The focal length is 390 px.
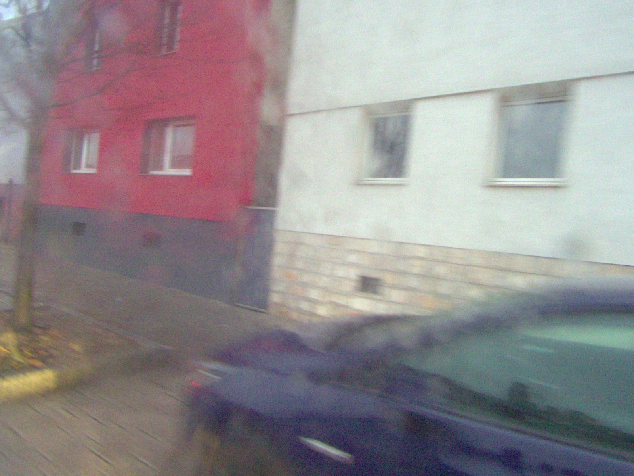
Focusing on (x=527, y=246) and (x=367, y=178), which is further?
(x=367, y=178)

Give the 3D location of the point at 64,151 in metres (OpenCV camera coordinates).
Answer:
(-6.88, -2.26, 11.09)

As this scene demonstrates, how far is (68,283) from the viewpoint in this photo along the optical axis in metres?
7.69

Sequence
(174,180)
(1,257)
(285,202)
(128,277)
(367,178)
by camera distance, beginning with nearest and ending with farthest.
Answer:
(367,178) → (285,202) → (174,180) → (128,277) → (1,257)

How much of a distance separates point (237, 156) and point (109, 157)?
13.9 feet

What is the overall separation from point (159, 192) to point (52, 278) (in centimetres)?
260

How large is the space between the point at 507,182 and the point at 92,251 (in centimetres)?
962

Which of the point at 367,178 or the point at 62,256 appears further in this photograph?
the point at 62,256

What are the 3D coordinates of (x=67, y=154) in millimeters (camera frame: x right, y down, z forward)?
(-6807, -2210, 11125)

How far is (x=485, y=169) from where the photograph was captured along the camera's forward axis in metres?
4.81

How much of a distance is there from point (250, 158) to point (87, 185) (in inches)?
210

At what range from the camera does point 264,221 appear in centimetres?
723

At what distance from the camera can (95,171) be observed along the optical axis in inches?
415

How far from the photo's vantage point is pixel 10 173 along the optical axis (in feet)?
52.4

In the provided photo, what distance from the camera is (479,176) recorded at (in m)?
4.84

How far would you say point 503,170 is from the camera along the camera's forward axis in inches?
193

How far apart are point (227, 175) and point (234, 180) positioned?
197 mm

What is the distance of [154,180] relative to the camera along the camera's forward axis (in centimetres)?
884

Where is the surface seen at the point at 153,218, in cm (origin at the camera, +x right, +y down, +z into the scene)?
(-358, -41, 876)

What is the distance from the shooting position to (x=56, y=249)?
11045mm

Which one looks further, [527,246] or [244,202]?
[244,202]

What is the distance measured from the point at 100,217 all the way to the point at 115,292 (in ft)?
11.4

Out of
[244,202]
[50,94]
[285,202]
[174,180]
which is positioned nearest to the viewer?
[50,94]
